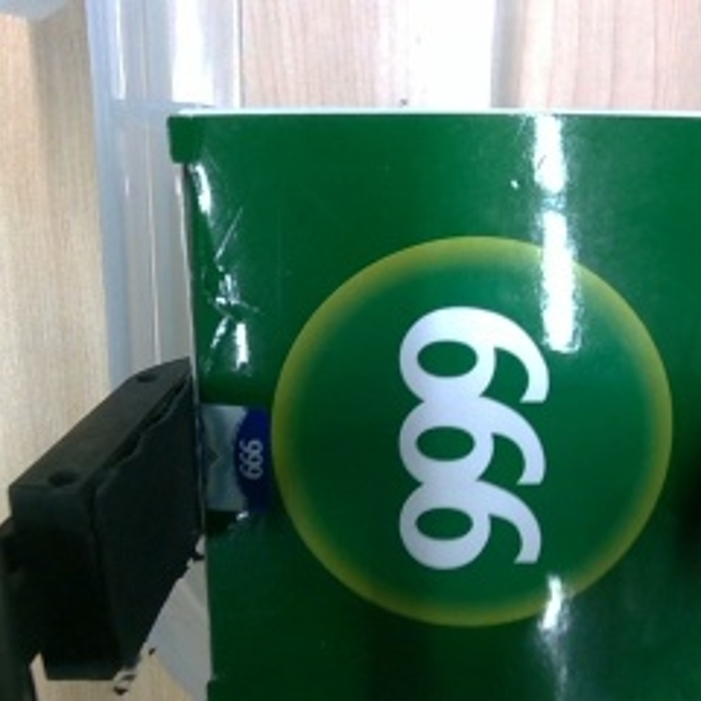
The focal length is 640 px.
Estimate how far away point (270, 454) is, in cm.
8.4
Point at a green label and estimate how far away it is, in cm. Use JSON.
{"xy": [474, 430], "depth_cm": 8.1}
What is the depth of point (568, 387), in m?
0.081
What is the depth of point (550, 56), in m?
0.188
